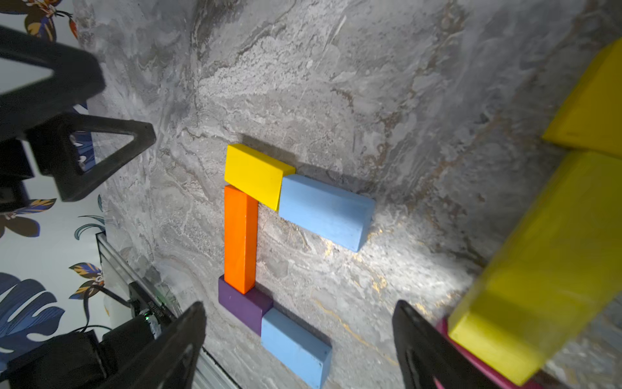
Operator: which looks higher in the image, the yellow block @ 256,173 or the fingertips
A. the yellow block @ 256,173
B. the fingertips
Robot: A.
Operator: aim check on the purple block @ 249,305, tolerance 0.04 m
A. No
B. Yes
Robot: A.
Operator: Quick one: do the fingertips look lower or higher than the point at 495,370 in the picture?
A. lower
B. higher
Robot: B.
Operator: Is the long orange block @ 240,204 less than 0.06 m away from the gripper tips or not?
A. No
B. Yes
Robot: A.
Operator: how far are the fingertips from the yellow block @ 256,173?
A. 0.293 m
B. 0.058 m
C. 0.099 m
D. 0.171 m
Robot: C.
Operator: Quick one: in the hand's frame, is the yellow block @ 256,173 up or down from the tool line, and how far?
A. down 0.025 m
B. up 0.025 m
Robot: B.
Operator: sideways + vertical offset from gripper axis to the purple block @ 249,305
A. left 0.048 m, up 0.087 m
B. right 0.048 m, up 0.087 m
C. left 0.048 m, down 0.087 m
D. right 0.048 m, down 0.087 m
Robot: C.
